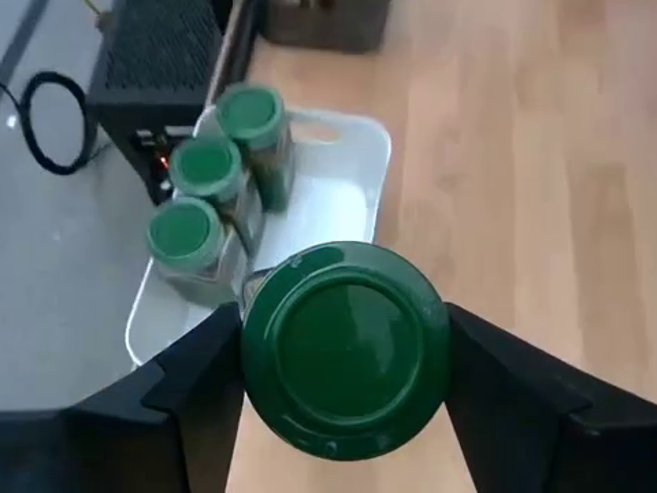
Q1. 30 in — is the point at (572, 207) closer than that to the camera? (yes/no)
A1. Yes

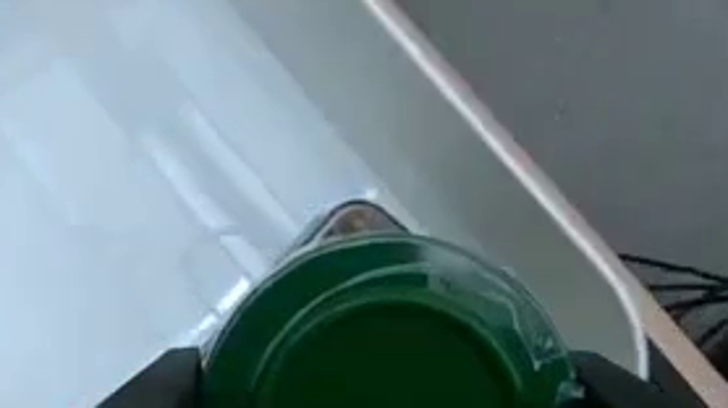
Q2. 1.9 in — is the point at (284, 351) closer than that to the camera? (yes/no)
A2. No

